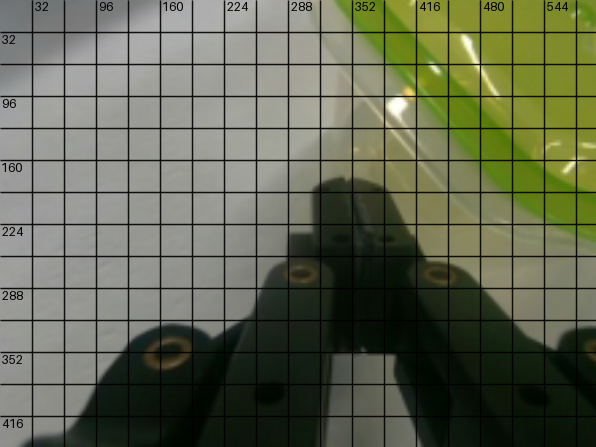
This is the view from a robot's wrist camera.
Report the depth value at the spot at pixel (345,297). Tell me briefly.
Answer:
0.085 m or so.
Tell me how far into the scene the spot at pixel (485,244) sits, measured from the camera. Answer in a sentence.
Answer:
I'd say 0.131 m.
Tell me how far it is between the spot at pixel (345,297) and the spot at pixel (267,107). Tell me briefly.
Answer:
Roughly 0.077 m.
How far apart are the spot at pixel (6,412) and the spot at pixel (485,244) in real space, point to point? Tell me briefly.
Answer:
Roughly 0.139 m.
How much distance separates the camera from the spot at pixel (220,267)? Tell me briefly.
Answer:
Close to 0.114 m.
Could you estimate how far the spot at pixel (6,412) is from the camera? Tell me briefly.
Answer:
Maybe 0.096 m.
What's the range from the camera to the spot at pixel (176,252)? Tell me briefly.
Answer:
Close to 0.113 m.
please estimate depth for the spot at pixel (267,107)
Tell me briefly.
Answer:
Roughly 0.136 m.
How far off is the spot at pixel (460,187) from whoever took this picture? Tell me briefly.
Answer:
0.126 m from the camera.
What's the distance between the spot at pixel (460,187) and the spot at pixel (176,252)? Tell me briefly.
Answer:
Close to 0.088 m.
